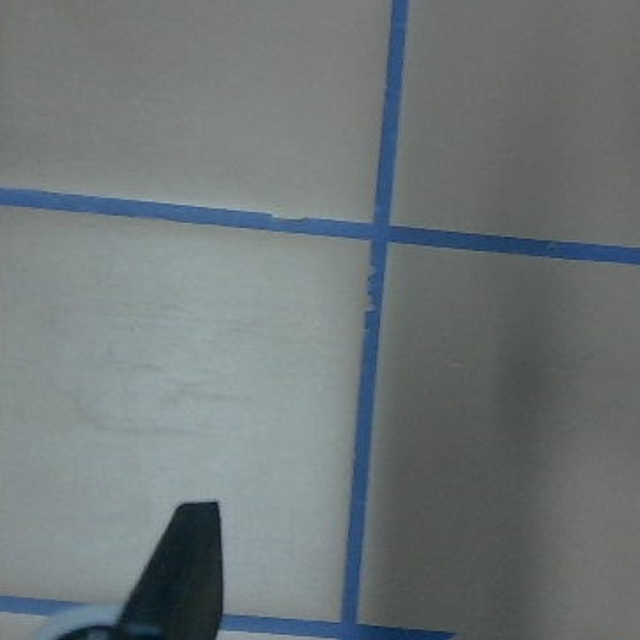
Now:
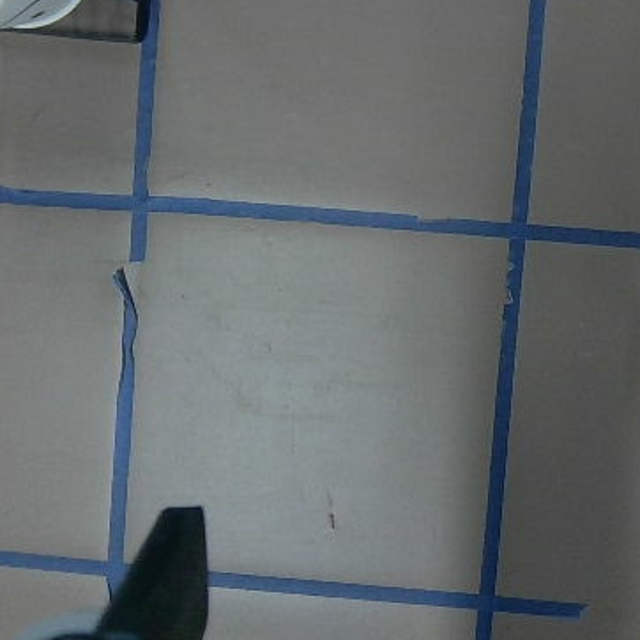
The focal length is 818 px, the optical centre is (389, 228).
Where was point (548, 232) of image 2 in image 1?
[412, 234]
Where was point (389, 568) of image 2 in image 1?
[240, 592]
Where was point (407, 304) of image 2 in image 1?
[261, 310]
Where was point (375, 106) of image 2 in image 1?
[229, 95]
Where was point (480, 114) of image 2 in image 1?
[341, 106]
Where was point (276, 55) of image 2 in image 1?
[120, 37]
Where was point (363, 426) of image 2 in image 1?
[212, 441]
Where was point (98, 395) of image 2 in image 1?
out of view
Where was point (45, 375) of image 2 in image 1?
out of view
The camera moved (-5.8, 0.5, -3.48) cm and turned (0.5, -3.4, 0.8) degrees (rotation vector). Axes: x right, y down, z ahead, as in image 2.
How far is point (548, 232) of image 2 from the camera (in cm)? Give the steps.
In image 1: (412, 234)
Lens distortion: small
With the camera's turn undone = (412, 234) rotated by (-0.5, 3.4, -0.8) degrees = (461, 241)
Shift in x = 461 - 548 = -87 px
Pixels from centre = 461 - 389 = 72 px
Depth = (focal length * move right - pixels from centre * move ahead) / shift = (818 * (-5.8) - 72 * (-3.48)) / (-87) = (-4744.4 - (-250.56)) / (-87) = -4493.84 / (-87) = 51.7 cm
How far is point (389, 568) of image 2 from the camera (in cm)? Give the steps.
In image 1: (240, 592)
Lens distortion: small
With the camera's turn undone = (240, 592) rotated by (-0.5, 3.4, -0.8) degrees = (294, 599)
Shift in x = 294 - 389 = -95 px
Pixels from centre = 294 - 389 = -95 px
Depth = (focal length * move right - pixels from centre * move ahead) / shift = (818 * (-5.8) - (-95) * (-3.48)) / (-95) = (-4744.4 - 330.6) / (-95) = -5075 / (-95) = 53.4 cm
